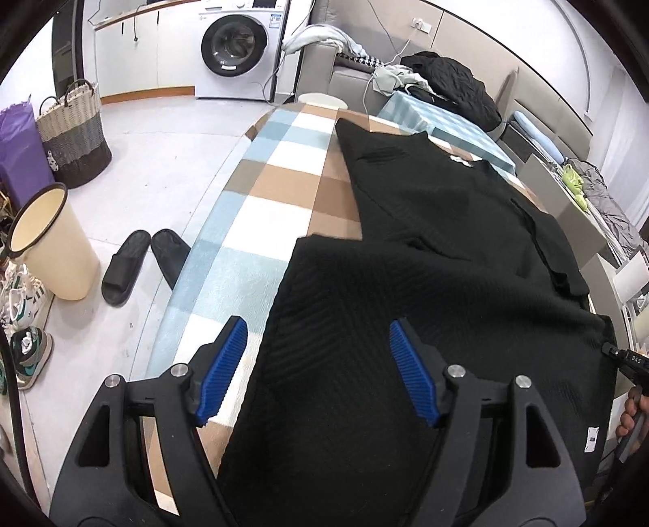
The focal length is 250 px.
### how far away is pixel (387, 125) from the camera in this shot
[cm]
44.2 cm

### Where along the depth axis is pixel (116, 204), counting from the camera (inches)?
34.8 in

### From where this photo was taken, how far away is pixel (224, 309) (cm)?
17.7 cm

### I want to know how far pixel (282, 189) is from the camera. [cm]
26.2 cm

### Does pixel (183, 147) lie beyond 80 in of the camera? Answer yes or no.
no

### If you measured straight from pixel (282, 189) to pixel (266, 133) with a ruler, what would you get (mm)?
135 mm

